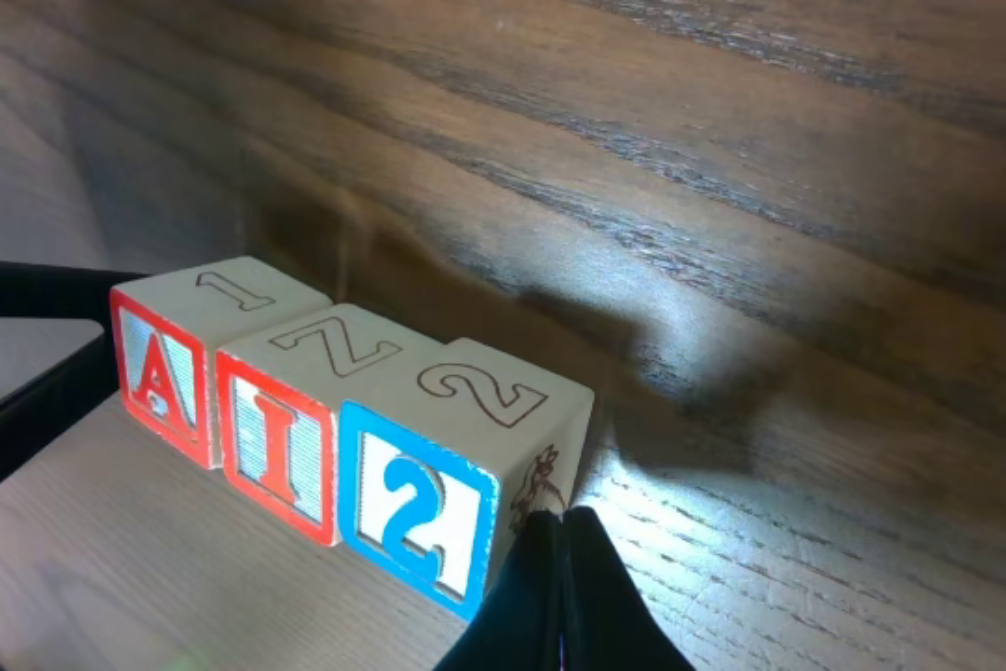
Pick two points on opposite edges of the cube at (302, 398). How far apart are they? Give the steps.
True size ≈ 3.9 cm
Edge pixels: (250, 496), (351, 307)
Apparent size = √((351 - 250)² + (496 - 307)²) = 214 px
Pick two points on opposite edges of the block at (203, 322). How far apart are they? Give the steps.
True size ≈ 4.0 cm
Edge pixels: (138, 418), (247, 258)
Apparent size = √((247 - 138)² + (418 - 258)²) = 194 px
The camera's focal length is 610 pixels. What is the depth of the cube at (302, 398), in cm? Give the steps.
Depth = focal length × true size / apparent size = 610 × 3.9 / 214 = 11.1 cm
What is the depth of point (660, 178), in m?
0.09
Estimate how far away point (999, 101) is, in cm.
6.7
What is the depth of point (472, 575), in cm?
8.8
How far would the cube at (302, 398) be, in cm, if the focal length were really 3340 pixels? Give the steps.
Depth = focal length × true size / apparent size = 3340 × 3.9 / 214 = 60.9 cm
